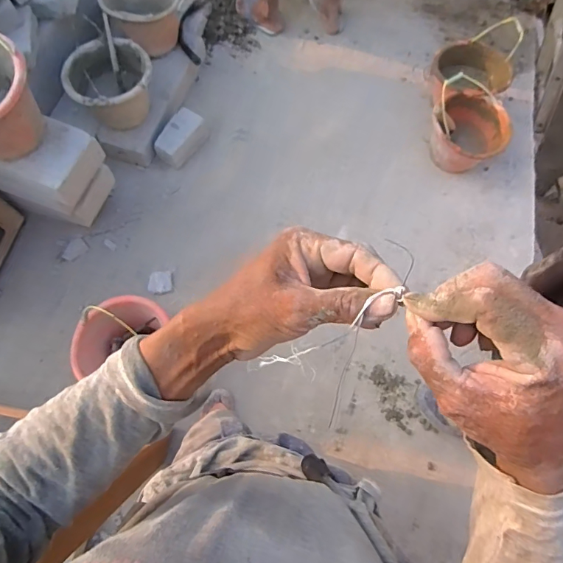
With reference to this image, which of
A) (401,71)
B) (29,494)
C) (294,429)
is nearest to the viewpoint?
(29,494)

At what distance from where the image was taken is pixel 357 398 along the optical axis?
4.764ft

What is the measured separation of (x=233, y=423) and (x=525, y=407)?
580mm

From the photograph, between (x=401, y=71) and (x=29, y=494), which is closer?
(x=29, y=494)

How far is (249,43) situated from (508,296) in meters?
2.08

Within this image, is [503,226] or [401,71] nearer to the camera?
[503,226]

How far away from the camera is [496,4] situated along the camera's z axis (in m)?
2.15

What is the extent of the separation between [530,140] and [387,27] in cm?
84.4

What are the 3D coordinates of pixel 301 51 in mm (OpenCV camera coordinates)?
(91, -1076, 2030)

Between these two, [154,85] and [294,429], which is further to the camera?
[154,85]

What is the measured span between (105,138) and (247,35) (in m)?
0.85

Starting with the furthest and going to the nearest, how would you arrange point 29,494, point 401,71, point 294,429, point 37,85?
point 401,71
point 37,85
point 294,429
point 29,494

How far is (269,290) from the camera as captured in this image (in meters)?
0.28

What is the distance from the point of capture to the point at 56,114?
1.66m

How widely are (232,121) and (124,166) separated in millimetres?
473

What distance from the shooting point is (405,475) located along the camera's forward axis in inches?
54.02

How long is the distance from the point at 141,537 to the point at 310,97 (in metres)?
1.95

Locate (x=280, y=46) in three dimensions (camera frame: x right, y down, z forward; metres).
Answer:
(-0.005, -1.093, 2.017)

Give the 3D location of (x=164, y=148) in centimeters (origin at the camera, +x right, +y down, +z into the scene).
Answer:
(-45.1, -51.3, 167.7)

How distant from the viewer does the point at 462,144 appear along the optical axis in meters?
1.78

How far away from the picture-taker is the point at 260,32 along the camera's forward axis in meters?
2.03

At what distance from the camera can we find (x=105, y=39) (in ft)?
5.14

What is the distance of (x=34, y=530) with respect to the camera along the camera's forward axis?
315 mm
